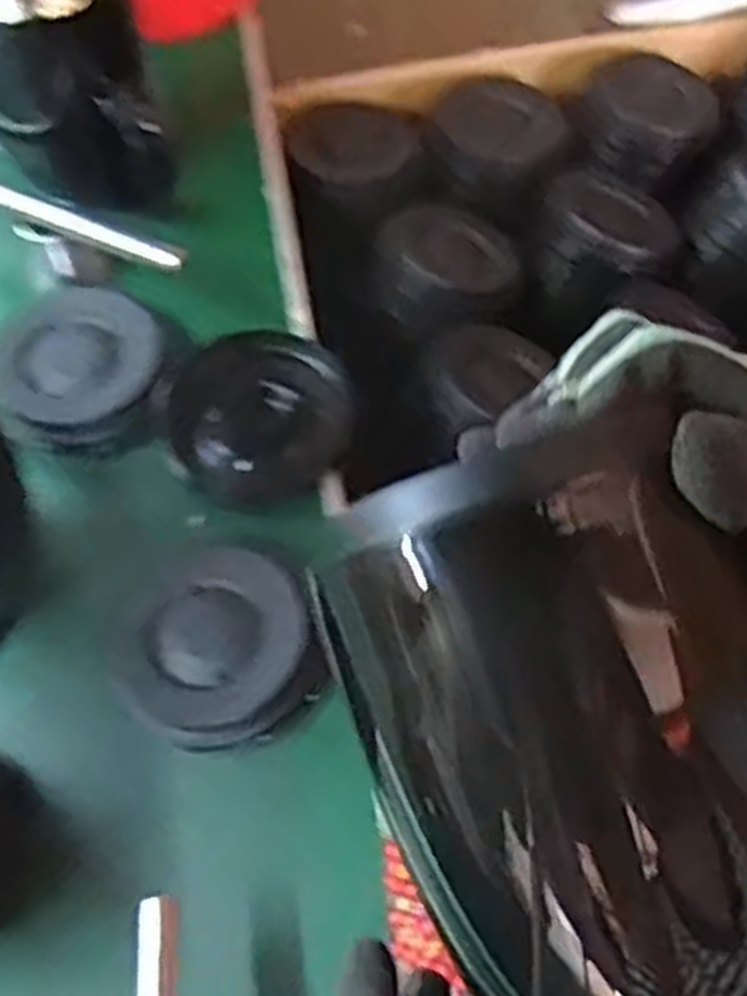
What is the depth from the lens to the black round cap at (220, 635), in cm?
58.6
